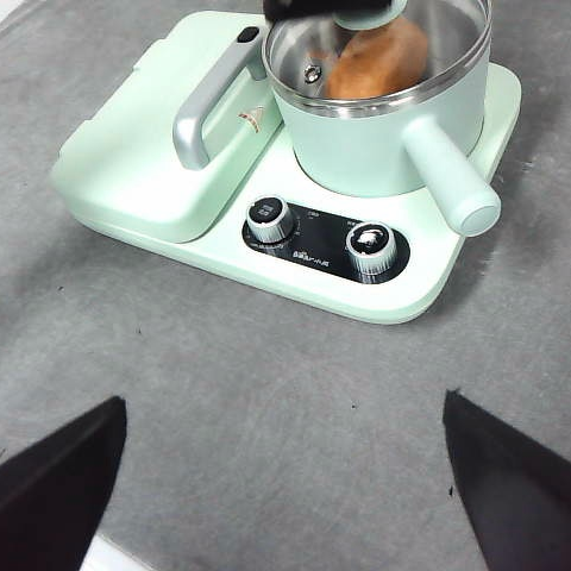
- finger alignment to the potato at pixel (x=376, y=61) (inches; positive means left and down): -2.5, -3.2
- the potato at pixel (x=376, y=61) along-axis offset from the fingertips (inches): 11.6
